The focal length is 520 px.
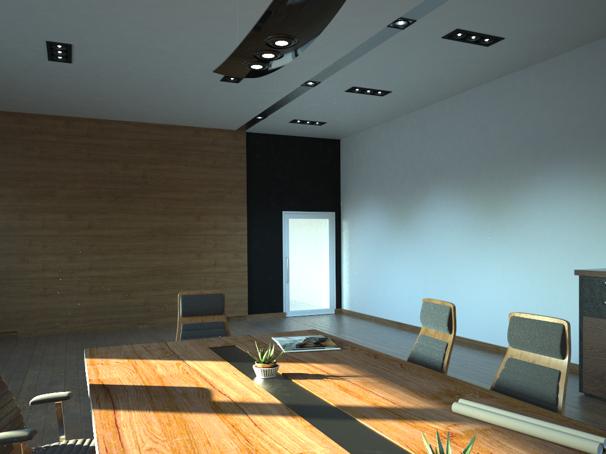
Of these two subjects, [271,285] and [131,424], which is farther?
[271,285]

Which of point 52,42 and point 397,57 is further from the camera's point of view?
point 397,57

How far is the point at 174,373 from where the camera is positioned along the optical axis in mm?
2936

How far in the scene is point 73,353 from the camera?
24.1 feet

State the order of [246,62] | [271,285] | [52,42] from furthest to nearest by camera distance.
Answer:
[271,285]
[52,42]
[246,62]

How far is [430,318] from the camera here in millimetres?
3618

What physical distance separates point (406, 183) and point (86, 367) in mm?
6917

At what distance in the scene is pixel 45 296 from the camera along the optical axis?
883 centimetres

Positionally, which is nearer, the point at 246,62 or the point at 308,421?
the point at 308,421

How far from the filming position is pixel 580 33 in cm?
556

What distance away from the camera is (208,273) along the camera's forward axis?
9.95m

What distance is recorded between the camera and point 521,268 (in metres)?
6.75

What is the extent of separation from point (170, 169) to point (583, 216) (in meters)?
6.83

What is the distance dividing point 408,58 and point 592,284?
326 centimetres

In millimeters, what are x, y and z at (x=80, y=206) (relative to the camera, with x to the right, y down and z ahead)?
(-3839, -769, 9032)

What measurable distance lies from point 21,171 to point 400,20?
668 centimetres

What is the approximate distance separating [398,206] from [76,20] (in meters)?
5.85

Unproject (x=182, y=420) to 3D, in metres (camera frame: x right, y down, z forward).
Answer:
(-0.50, 0.70, 2.17)

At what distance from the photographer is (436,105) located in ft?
27.1

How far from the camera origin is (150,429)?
2062mm

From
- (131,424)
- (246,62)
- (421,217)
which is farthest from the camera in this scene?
(421,217)

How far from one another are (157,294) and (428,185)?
16.9 feet

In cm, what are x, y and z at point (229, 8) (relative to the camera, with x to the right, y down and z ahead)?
(-68, -226, 488)
